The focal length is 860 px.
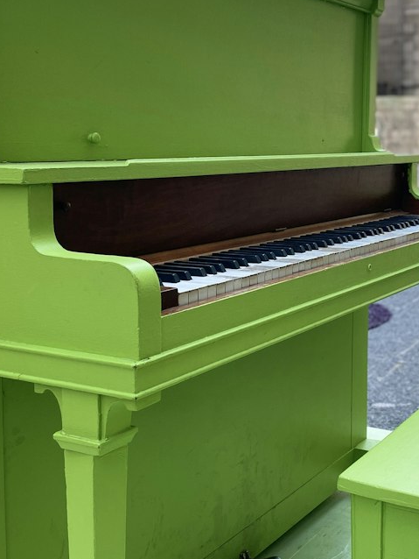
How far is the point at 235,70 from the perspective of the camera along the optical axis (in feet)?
7.81

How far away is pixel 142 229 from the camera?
191 cm

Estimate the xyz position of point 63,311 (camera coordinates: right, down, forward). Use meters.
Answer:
(-0.24, 0.05, 1.43)

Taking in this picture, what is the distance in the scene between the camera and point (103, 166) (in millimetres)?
1571

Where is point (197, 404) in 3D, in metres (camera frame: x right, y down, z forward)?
(-0.03, 0.33, 2.30)

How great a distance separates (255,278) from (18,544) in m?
0.73

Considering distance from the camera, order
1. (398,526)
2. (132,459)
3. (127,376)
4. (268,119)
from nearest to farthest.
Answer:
(127,376) < (398,526) < (132,459) < (268,119)

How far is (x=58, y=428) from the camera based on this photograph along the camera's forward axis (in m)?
1.87

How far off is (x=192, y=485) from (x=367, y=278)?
74 centimetres

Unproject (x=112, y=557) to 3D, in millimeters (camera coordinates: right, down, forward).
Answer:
(-169, 487, 1530)

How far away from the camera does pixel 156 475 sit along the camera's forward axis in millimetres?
2184

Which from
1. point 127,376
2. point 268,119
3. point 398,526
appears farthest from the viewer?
point 268,119

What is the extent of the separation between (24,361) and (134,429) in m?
0.22

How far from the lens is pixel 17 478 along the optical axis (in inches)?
70.1

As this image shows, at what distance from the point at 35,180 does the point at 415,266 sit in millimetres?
1384

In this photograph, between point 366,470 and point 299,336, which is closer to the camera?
point 366,470

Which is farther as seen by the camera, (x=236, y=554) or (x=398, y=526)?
(x=236, y=554)

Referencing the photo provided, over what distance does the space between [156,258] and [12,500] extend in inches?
22.9

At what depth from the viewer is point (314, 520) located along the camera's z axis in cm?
300

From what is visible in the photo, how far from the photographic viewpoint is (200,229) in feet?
6.93

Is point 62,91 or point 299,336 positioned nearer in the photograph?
point 62,91

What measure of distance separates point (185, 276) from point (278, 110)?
3.57 feet

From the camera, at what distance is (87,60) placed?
73.9 inches
